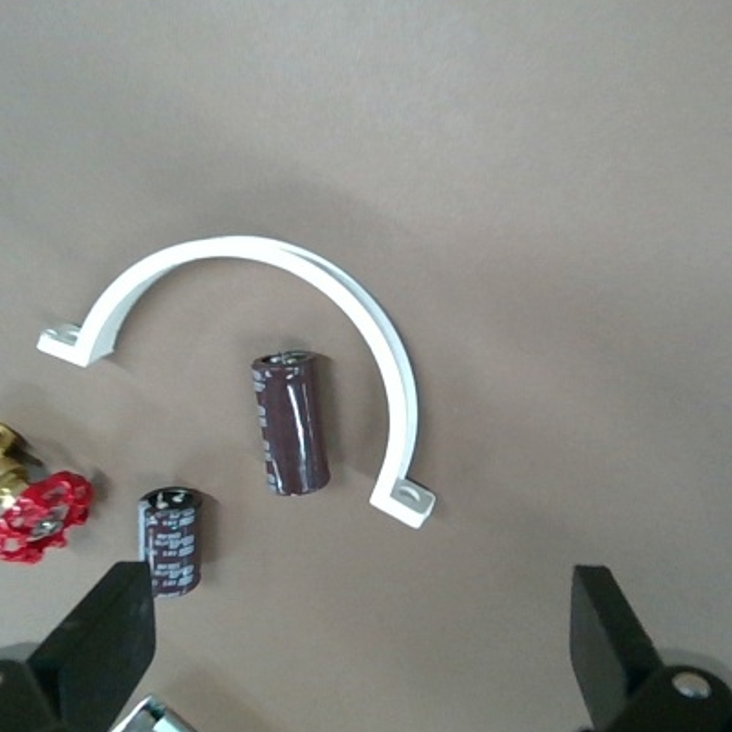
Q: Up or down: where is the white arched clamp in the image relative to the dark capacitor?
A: up
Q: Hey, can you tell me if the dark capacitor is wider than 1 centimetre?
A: yep
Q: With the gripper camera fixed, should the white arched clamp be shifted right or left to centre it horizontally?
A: right
